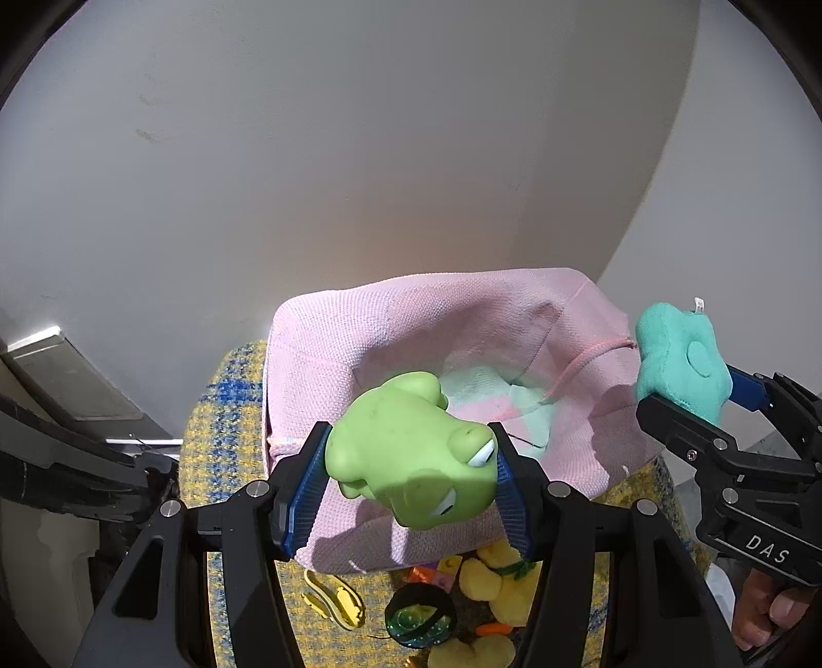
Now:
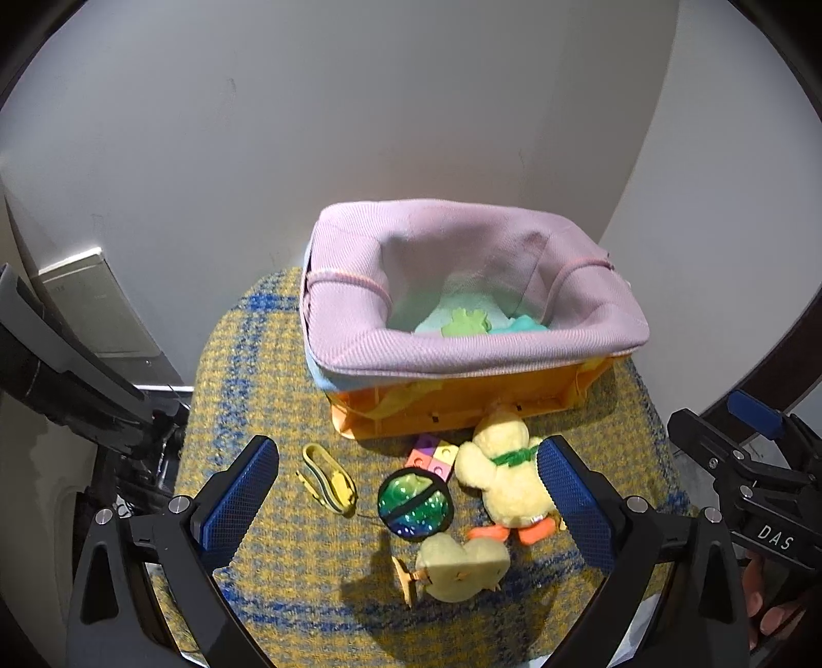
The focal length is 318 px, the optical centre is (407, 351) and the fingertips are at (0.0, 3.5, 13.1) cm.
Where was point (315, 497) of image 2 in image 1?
[323, 616]
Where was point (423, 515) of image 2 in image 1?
[431, 636]
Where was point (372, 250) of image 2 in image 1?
[342, 383]
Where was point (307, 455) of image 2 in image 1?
[308, 578]
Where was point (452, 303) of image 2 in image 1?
[447, 381]
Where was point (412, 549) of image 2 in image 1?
[423, 647]
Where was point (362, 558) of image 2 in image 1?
[377, 658]
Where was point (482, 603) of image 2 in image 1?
out of view
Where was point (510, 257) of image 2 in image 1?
[514, 333]
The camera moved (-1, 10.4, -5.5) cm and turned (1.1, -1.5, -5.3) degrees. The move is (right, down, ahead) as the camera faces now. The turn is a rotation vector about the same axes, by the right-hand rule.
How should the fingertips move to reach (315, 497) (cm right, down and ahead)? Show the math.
Match in image 1: (323, 616)
Lens distortion: too large to triangulate
Estimated depth ~ 27.1 cm
Right of the camera ~ -8.8 cm
Down from the camera ~ 13.9 cm
From the fingertips = (right, down, depth) - fingertips = (-8.8, 13.9, 27.1) - (0.0, 3.5, 13.1) = (-8.8, 10.4, 14.0) cm
If I closed now, would that point be between the fingertips? no
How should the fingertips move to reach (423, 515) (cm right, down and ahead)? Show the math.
Match in image 1: (431, 636)
Lens distortion: too large to triangulate
Estimated depth ~ 22.8 cm
Right of the camera ~ 1.3 cm
Down from the camera ~ 13.0 cm
From the fingertips = (right, down, depth) - fingertips = (1.3, 13.0, 22.8) - (0.0, 3.5, 13.1) = (1.3, 9.5, 9.7) cm
If I closed now, would that point be between the fingertips? no
